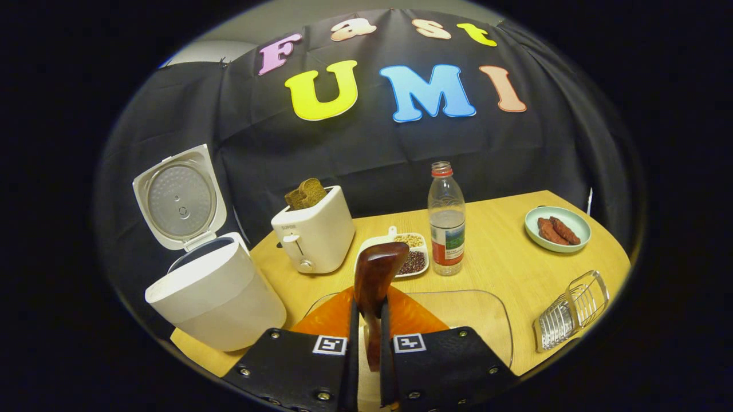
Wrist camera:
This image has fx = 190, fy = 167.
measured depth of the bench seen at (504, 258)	30 centimeters
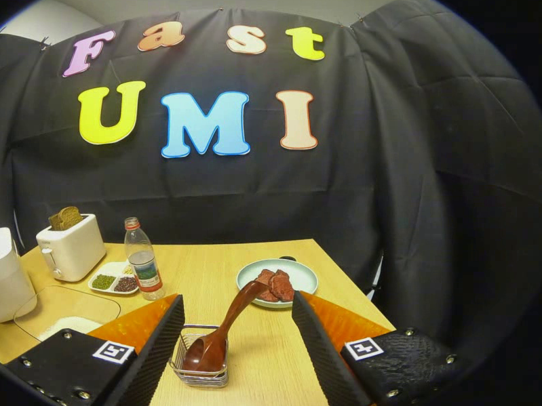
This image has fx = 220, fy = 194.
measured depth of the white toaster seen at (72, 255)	39 centimeters
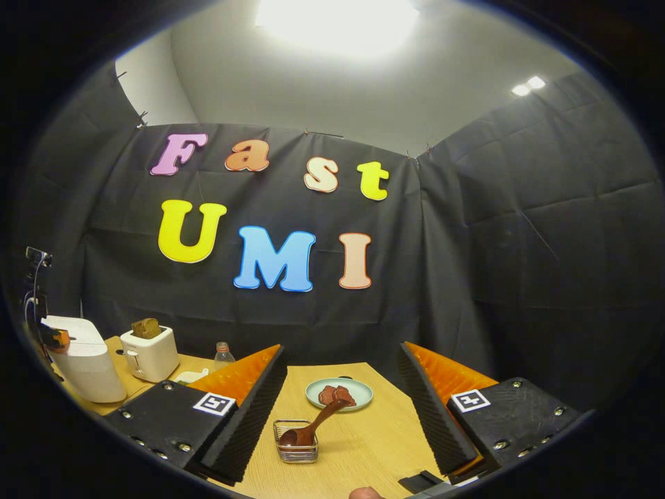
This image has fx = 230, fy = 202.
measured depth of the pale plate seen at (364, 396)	52 centimeters
